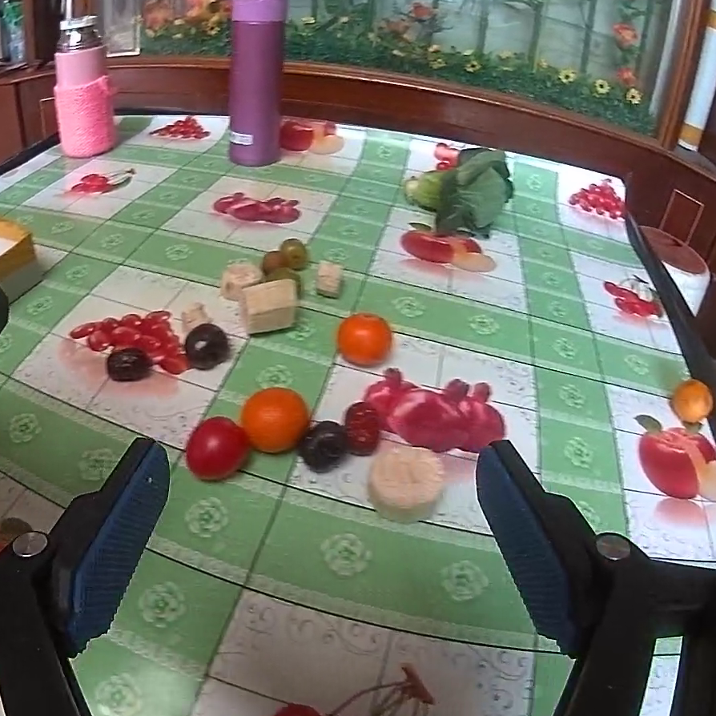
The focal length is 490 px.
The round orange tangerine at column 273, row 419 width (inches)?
1.4 in
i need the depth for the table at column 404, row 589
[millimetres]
196 mm
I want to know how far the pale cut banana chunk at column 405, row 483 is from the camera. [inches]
8.5 in
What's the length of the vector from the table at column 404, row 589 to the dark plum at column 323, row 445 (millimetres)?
82 mm
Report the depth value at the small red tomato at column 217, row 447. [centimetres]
22.6 cm
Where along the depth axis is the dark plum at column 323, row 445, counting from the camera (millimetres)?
240 mm
